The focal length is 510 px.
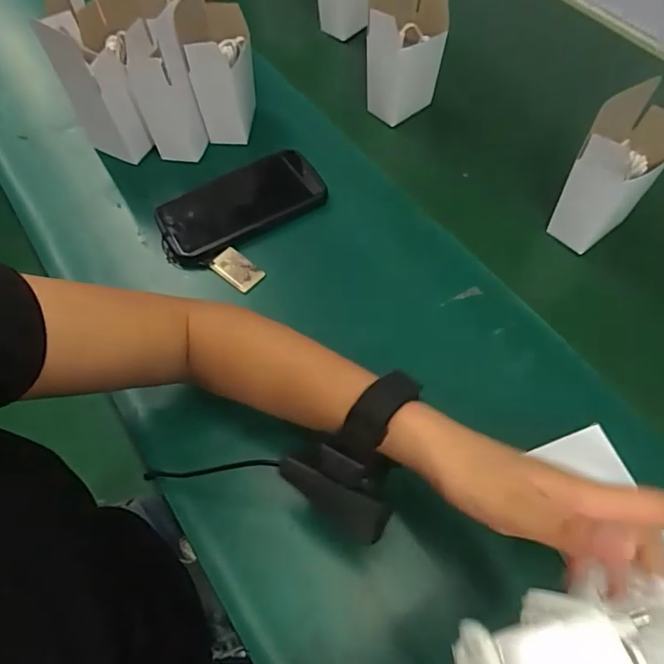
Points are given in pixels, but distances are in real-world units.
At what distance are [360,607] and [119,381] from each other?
0.225 meters

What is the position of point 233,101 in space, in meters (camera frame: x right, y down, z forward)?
(-0.118, -0.275, 0.616)

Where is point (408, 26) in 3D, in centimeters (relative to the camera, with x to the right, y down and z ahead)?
(7.8, -31.3, 53.6)

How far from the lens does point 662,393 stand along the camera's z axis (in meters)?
0.505

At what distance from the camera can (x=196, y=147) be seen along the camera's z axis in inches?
22.38

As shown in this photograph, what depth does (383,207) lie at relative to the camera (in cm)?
54.2

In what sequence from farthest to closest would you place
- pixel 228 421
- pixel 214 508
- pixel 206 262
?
pixel 206 262
pixel 228 421
pixel 214 508

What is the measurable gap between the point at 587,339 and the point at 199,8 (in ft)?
1.678

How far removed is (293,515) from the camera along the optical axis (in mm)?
380

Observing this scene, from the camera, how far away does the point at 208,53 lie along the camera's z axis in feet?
2.086

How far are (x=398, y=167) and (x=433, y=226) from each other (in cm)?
10.0

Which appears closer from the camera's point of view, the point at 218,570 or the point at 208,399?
the point at 218,570

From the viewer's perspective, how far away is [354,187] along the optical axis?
55.5cm

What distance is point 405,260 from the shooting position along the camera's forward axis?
505mm

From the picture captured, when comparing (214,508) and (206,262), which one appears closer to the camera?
(214,508)

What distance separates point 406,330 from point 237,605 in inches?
10.41

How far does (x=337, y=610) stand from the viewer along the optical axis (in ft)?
1.123

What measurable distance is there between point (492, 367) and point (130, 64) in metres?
0.449

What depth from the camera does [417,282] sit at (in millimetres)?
488

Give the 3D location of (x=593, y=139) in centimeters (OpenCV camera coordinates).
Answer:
(21.1, -15.6, 42.1)

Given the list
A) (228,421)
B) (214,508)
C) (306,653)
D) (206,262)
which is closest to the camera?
(306,653)

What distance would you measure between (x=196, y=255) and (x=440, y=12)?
354 millimetres

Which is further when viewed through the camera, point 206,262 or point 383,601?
point 206,262
